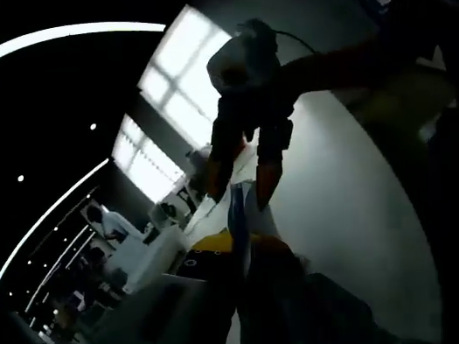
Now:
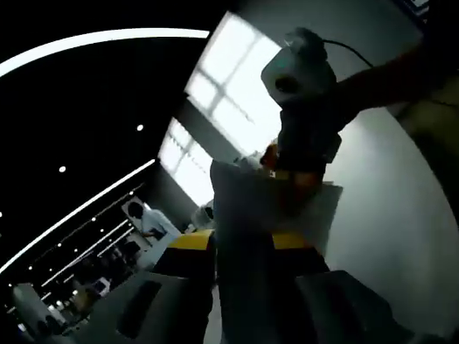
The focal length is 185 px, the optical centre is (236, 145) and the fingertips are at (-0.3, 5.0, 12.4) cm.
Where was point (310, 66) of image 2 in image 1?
[259, 56]
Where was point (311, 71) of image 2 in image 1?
[259, 61]
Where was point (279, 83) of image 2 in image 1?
[226, 74]
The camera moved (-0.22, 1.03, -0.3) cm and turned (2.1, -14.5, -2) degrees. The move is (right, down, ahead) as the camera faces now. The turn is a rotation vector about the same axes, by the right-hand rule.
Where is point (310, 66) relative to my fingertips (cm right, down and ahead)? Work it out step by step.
Match in image 1: (259, 56)
Lens distortion: too large to triangulate
Depth ≈ 16.6 cm
Right of the camera ≈ 7.6 cm
Down from the camera ≈ -8.2 cm
Offset = (right, down, depth) - fingertips = (7.6, -8.2, 16.6) - (-0.3, 5.0, 12.4) = (7.9, -13.2, 4.2) cm
Between the fingers? no
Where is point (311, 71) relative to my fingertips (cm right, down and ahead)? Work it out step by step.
Match in image 1: (259, 61)
Lens distortion: too large to triangulate
Depth ≈ 16.7 cm
Right of the camera ≈ 7.7 cm
Down from the camera ≈ -7.6 cm
Offset = (right, down, depth) - fingertips = (7.7, -7.6, 16.7) - (-0.3, 5.0, 12.4) = (8.0, -12.6, 4.3) cm
Between the fingers? no
